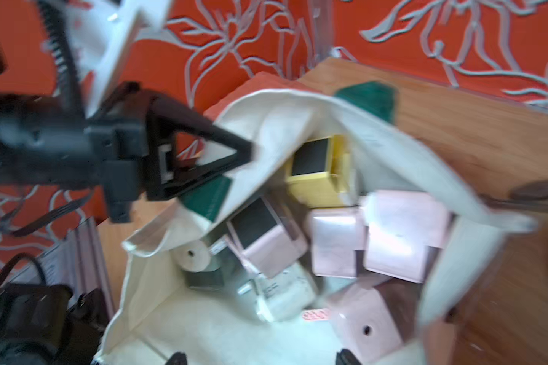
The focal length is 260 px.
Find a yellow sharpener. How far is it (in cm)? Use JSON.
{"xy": [320, 164], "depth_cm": 26.5}
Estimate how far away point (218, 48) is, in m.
0.580
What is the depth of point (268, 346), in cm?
29.4
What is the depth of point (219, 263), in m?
0.310
